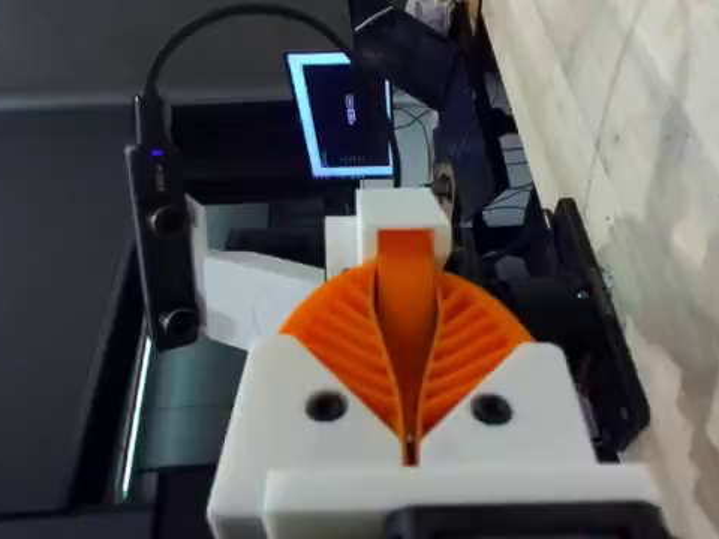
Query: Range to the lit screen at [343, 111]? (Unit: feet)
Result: 5.8 feet.
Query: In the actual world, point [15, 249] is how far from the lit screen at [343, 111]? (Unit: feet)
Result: 5.7 feet.
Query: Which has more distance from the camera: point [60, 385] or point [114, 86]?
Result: Point [114, 86].
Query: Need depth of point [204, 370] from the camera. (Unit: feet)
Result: 13.4 feet.
